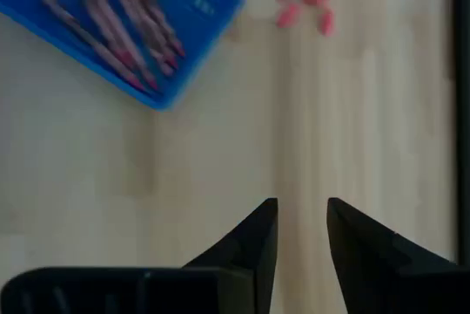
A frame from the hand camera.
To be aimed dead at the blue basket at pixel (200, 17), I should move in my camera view up.
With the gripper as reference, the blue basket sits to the left.
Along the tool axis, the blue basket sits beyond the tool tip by 184mm.
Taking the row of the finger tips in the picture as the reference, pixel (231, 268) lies below it.
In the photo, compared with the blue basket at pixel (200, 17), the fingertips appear lower.
